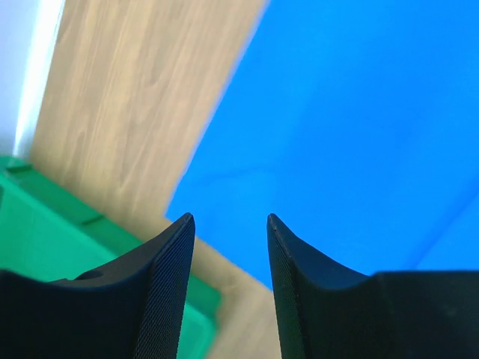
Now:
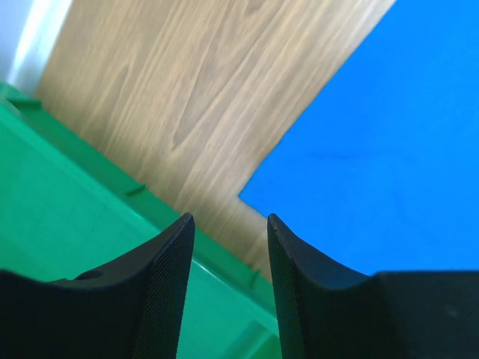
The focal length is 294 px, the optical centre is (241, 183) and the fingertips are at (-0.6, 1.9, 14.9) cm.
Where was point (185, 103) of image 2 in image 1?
[123, 152]
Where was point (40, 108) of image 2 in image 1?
[33, 169]
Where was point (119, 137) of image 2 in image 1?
[85, 183]
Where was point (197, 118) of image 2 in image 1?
[133, 161]
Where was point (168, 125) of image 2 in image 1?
[115, 169]
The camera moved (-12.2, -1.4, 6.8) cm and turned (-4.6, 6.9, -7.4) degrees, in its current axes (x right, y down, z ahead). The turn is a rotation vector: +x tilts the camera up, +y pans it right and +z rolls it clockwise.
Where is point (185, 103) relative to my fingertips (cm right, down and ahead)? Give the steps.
Match in image 1: (123, 152)
Lens distortion: small
Without the rotation = (123, 152) rotated by (4.6, -6.9, 7.4) degrees = (85, 107)
Parallax in x = 85 - 185 = -100 px
Pixels from centre = 85 - 241 = -156 px
Depth = (focal length × move right - pixels from centre × move ahead) / parallax = (294 × (-12.2) - (-156) × 6.8) / (-100) = (-3586.8 - (-1060.8)) / (-100) = -2526 / (-100) = 25.3 cm
Right of the camera = (x - centre x) × depth / focal length = (185 - 241) × 25.3 / 294 = -4.8 cm
Down from the camera = (y - centre y) × depth / focal length = (103 - 183) × 25.3 / 294 = -6.9 cm
From the fingertips = (right, down, depth) - fingertips = (-4.8, -6.9, 25.3) - (-0.6, 1.9, 14.9) = (-4.2, -8.8, 10.4) cm
Between the fingers? no
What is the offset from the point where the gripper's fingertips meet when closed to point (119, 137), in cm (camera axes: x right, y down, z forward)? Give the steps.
Match in image 1: (85, 183)
Lens distortion: small
Without the rotation = (85, 183) rotated by (4.6, -6.9, 7.4) degrees = (38, 134)
Parallax in x = 38 - 119 = -81 px
Pixels from centre = 38 - 241 = -203 px
Depth = (focal length × move right - pixels from centre × move ahead) / parallax = (294 × (-12.2) - (-203) × 6.8) / (-81) = (-3586.8 - (-1380.4)) / (-81) = -2206.4 / (-81) = 27.2 cm
Right of the camera = (x - centre x) × depth / focal length = (119 - 241) × 27.2 / 294 = -11.3 cm
Down from the camera = (y - centre y) × depth / focal length = (137 - 183) × 27.2 / 294 = -4.3 cm
From the fingertips = (right, down, depth) - fingertips = (-11.3, -4.3, 27.2) - (-0.6, 1.9, 14.9) = (-10.7, -6.2, 12.3) cm
Between the fingers? no
